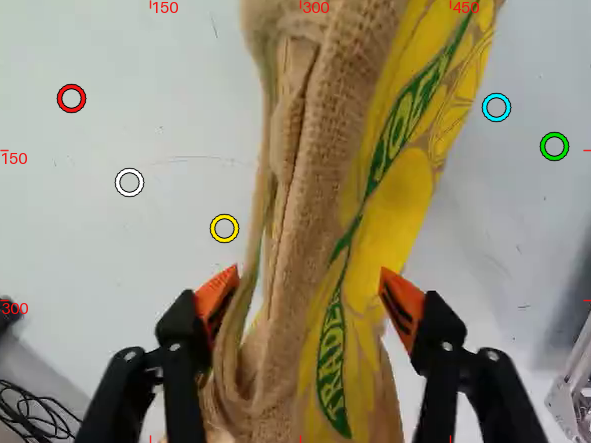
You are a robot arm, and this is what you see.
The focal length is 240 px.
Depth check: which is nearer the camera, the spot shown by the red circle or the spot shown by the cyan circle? The spot shown by the cyan circle is nearer the lens.
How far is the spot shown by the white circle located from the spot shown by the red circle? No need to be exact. About 6 inches.
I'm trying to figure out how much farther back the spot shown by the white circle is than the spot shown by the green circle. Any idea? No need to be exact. Looks like 5 inches.
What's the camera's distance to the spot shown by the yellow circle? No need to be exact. About 16 inches.
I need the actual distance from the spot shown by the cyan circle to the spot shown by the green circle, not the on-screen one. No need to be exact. approx 4 inches
